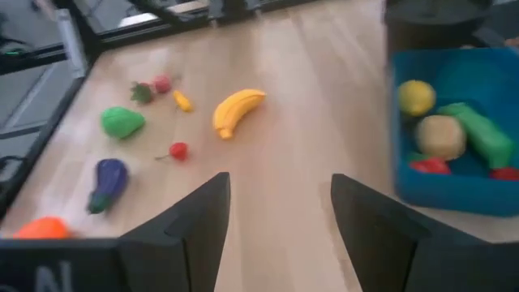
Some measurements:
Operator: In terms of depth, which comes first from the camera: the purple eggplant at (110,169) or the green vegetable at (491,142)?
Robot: That would be the green vegetable.
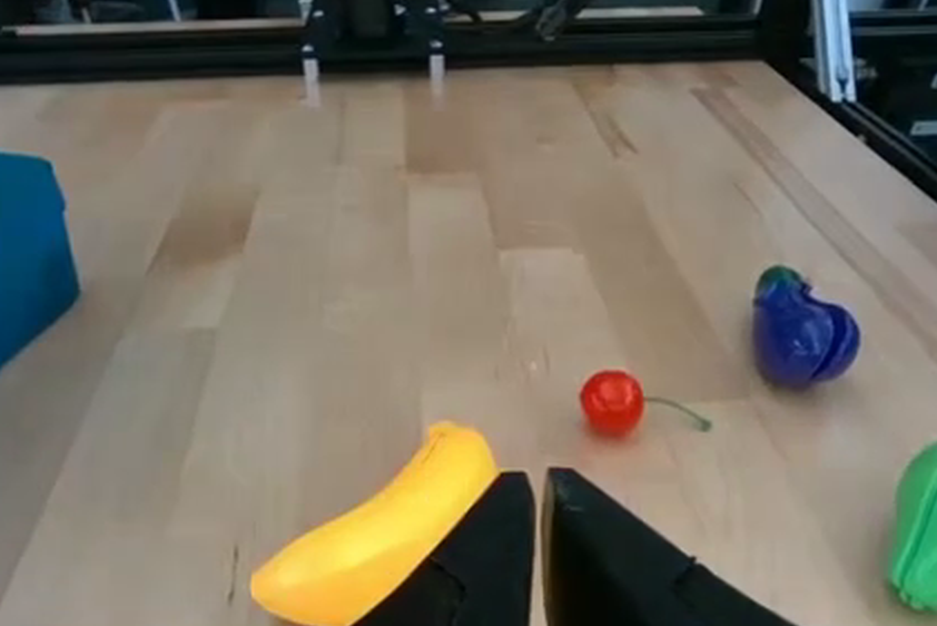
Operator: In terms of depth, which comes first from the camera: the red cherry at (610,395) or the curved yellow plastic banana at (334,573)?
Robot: That would be the curved yellow plastic banana.
